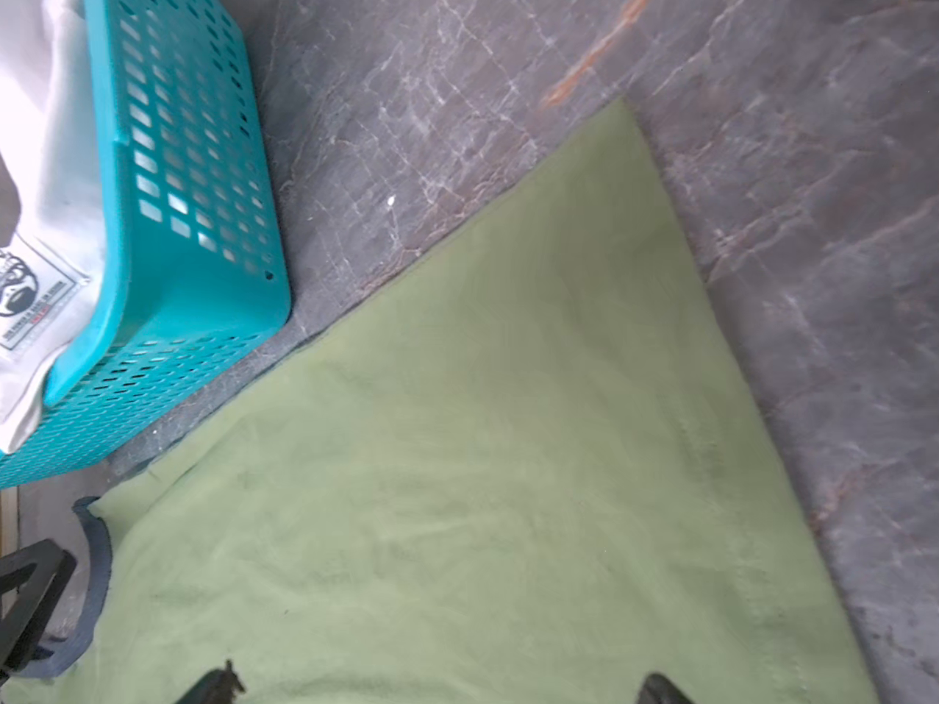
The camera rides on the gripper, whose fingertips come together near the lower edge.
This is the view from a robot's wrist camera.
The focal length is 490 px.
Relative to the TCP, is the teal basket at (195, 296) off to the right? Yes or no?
No

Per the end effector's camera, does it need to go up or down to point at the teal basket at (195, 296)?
up

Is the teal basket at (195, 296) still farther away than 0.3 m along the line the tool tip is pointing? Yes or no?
No

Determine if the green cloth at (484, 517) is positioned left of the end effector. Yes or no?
No

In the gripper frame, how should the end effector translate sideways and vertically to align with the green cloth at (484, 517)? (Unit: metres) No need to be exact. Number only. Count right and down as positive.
[0.01, 0.04]

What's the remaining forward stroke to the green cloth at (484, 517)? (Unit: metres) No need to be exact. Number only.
0.10

